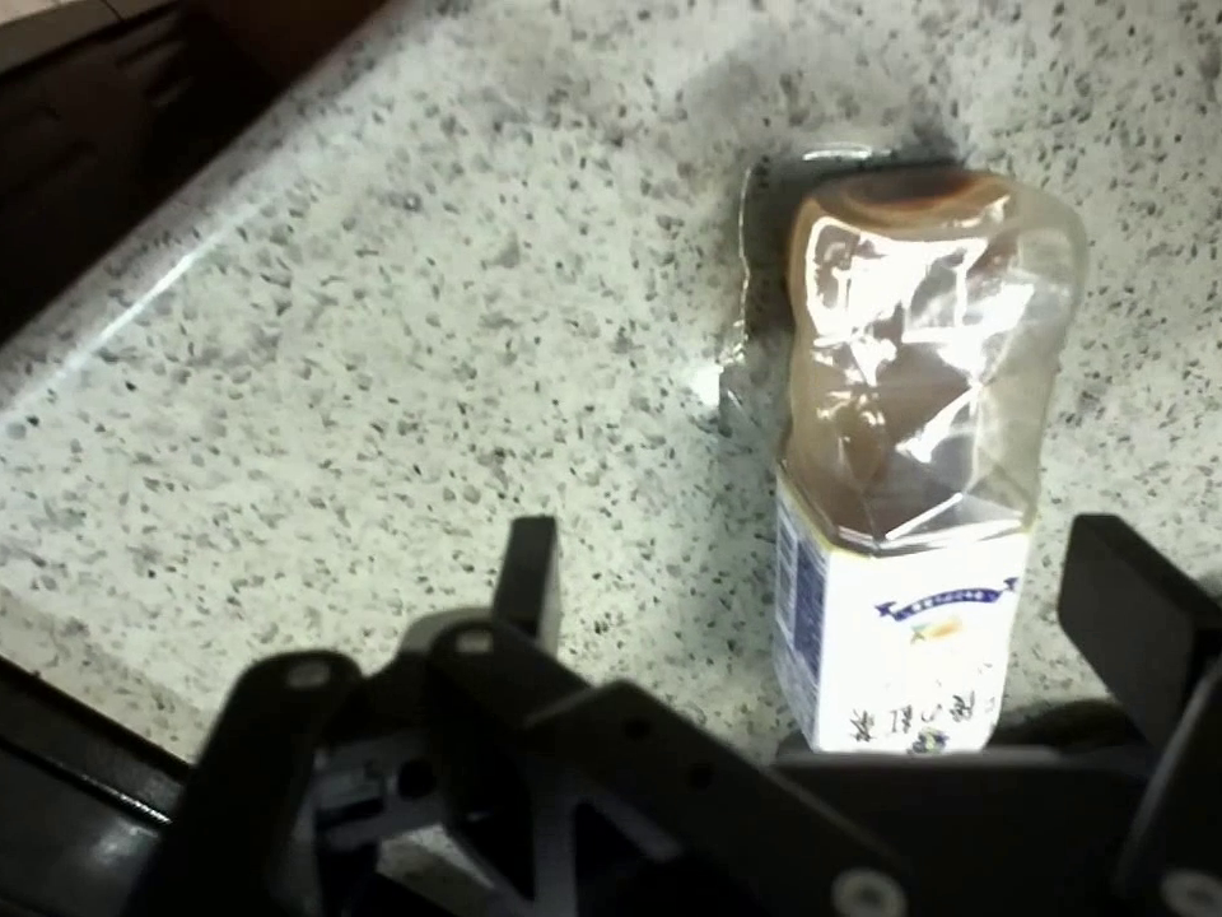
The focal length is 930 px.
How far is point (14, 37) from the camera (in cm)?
52.6
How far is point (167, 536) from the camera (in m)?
0.251
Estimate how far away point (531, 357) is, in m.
0.247
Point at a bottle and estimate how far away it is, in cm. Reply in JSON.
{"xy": [938, 252], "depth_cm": 20.8}
